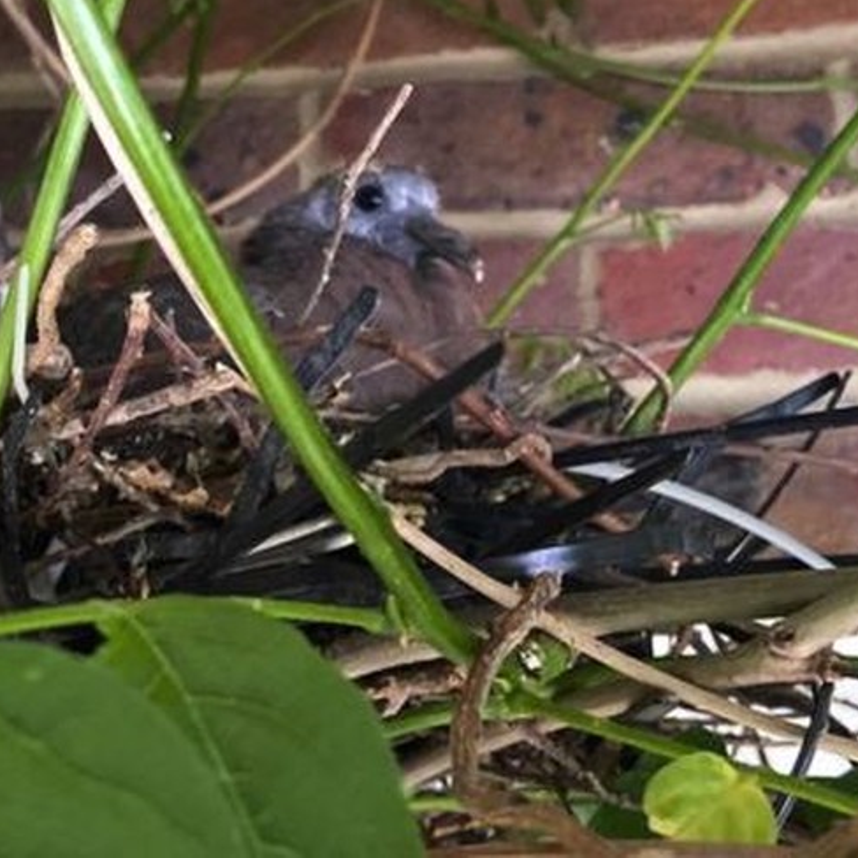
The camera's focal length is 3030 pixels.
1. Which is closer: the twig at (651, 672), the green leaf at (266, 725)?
green leaf
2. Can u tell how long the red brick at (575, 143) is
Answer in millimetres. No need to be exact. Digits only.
203
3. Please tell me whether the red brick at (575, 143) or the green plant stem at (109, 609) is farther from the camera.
red brick
